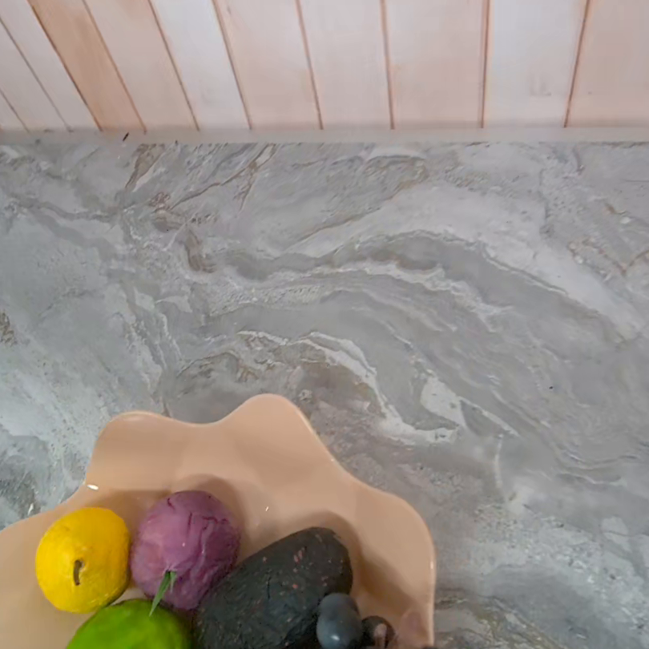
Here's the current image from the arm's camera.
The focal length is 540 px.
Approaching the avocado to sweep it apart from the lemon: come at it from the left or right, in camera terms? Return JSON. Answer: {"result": "left"}
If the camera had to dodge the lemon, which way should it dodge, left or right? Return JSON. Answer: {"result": "right"}
